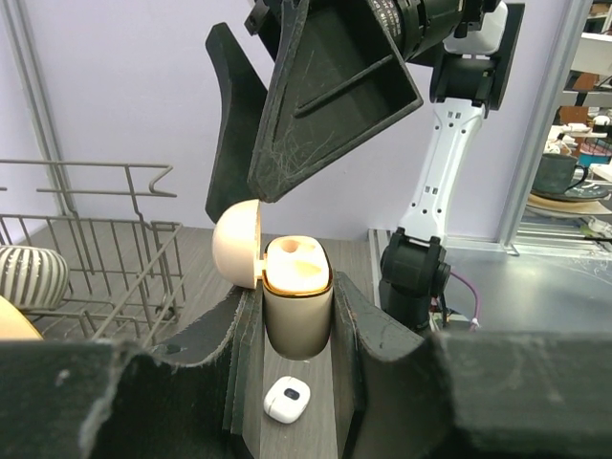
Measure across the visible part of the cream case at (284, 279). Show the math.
Physical span ≈ 5.3 cm
Edges: (232, 205), (327, 339)
Span in the image = √((327 − 232)² + (339 − 205)²) = 164 px
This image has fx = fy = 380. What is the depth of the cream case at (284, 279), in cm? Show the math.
Distance = focal length × physical span / span in the image = 380 × 5.3 / 164 = 12.3 cm
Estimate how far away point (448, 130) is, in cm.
48.1
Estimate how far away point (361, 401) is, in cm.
6.1
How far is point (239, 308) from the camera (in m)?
0.101
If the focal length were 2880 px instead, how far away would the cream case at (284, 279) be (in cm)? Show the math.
Distance = focal length × physical span / span in the image = 2880 × 5.3 / 164 = 93.1 cm
